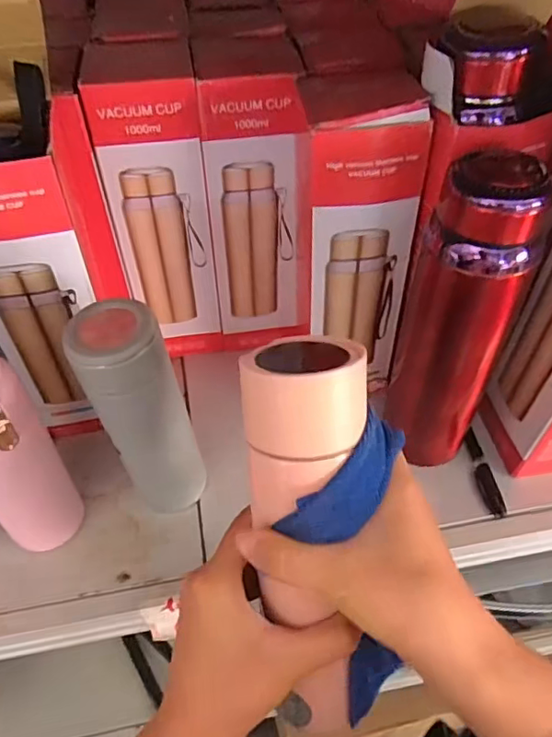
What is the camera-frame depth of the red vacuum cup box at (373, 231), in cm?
47.5
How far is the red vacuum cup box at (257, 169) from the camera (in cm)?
54.3
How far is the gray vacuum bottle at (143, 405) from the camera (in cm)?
43.2
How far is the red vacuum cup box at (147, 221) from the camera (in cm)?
54.0
